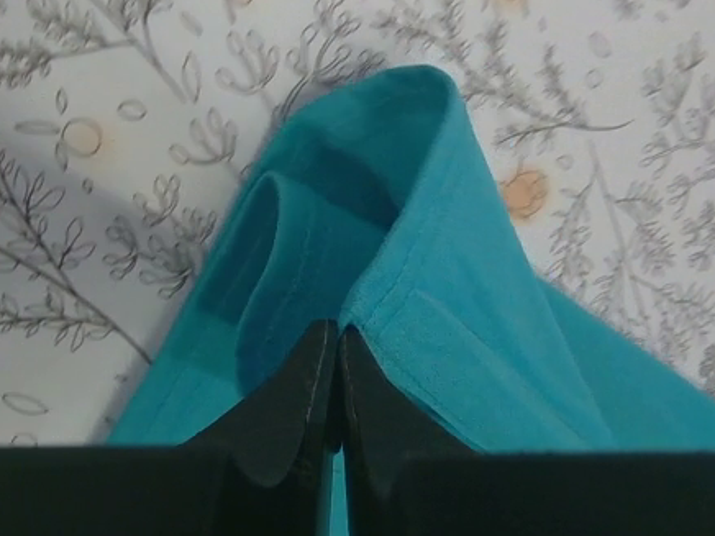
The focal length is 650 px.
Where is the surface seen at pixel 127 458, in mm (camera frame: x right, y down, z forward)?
(-12, 10, 32)

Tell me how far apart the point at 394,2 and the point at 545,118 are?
0.228 feet

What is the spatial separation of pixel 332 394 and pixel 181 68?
9.8cm

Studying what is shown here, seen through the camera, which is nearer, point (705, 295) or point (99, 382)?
point (99, 382)

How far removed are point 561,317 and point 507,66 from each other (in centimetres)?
9.6

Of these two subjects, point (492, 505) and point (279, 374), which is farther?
point (279, 374)

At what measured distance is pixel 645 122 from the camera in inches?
9.55

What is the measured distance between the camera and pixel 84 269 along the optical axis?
0.529 ft

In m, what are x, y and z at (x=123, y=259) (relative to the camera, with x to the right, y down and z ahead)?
(-0.061, -0.002, 0.165)

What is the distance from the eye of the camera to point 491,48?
0.202m

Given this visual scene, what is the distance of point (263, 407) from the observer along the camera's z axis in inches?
3.64

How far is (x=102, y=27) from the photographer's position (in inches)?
5.86

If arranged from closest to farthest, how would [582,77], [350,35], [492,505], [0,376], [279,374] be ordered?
[492,505], [279,374], [0,376], [350,35], [582,77]

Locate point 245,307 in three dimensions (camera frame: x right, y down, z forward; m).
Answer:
(-0.032, 0.011, 0.180)

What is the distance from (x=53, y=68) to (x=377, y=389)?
0.109 m

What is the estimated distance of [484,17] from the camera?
197mm

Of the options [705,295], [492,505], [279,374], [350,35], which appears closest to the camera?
[492,505]

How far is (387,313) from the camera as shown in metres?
0.165

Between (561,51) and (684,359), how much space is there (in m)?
0.160

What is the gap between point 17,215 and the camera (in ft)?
0.494

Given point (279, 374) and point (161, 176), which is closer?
point (279, 374)

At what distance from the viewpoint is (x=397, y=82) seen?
0.179 metres

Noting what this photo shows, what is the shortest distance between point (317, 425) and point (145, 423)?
10.6cm
